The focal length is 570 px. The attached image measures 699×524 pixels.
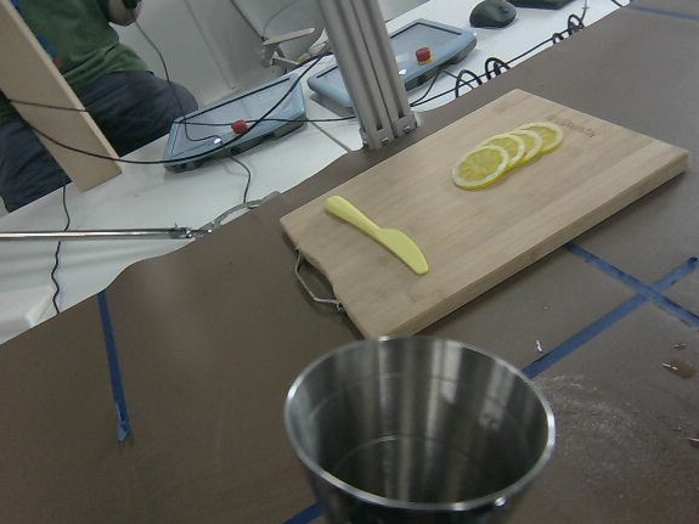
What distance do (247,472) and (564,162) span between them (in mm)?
396

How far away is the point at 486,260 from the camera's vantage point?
0.471m

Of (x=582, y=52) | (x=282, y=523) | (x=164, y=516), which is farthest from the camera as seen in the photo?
(x=582, y=52)

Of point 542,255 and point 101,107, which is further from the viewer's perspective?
point 101,107

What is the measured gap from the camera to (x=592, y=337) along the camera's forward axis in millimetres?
401

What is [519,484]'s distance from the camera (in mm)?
168

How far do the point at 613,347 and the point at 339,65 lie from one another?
42.6 cm

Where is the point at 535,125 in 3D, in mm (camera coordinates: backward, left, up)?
(-597, -197, 144)

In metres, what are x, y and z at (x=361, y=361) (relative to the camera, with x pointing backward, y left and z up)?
(-0.211, -0.005, -0.037)

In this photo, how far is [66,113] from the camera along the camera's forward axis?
3.642 feet

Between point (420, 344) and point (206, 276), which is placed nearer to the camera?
point (420, 344)

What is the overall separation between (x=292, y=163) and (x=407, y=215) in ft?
1.568

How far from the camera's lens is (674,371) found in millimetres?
362

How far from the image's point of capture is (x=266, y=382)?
469 mm

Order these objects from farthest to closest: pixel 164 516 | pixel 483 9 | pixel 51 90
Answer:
pixel 483 9 > pixel 51 90 > pixel 164 516

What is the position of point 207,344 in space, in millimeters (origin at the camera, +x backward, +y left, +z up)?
(-528, 132, -77)

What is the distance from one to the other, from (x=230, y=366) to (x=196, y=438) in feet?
0.231

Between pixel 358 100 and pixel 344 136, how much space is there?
0.343m

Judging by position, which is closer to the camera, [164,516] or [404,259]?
[164,516]

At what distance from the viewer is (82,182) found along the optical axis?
117.4cm

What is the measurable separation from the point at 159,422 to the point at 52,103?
0.864m

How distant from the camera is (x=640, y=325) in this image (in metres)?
0.396

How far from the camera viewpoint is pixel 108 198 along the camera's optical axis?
1.120m
